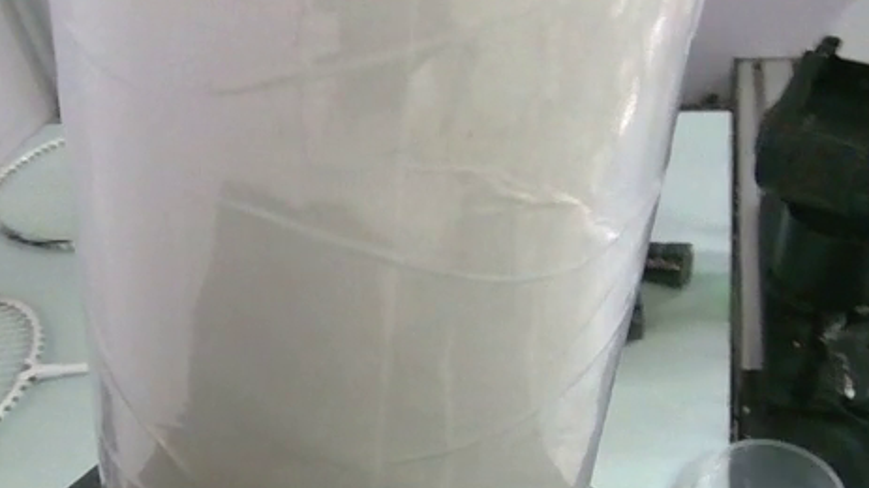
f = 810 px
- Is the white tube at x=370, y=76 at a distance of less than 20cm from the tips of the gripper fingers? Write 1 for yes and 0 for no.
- 1
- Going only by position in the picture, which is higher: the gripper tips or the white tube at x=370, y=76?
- the white tube at x=370, y=76
